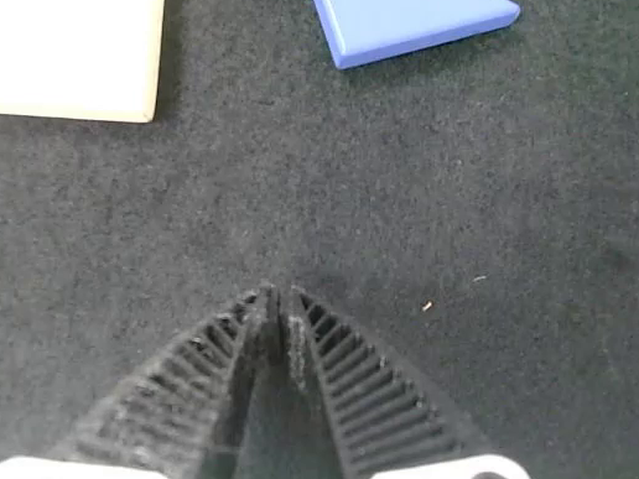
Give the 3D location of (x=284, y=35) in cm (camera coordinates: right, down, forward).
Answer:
(-0.9, -5.4, 14.8)

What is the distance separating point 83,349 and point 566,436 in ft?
0.401

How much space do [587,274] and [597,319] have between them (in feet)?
0.038

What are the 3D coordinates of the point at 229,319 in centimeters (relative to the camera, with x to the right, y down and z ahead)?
(-1.9, 1.7, 11.7)

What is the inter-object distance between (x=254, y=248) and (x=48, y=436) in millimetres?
66

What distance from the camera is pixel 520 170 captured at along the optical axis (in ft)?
0.481

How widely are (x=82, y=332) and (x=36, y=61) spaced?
0.070 metres

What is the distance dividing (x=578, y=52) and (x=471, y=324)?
0.077 m

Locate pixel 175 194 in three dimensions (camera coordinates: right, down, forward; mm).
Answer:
(-37, -11, 144)

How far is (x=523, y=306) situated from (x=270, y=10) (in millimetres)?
101

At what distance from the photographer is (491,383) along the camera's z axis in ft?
0.470

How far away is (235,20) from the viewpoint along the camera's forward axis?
14.8 centimetres

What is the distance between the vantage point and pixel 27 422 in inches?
5.32

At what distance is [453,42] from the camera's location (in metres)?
0.148

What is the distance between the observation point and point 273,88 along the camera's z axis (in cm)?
14.7

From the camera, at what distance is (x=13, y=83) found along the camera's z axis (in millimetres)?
141

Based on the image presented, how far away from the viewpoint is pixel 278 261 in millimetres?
144

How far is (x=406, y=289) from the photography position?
14.4cm
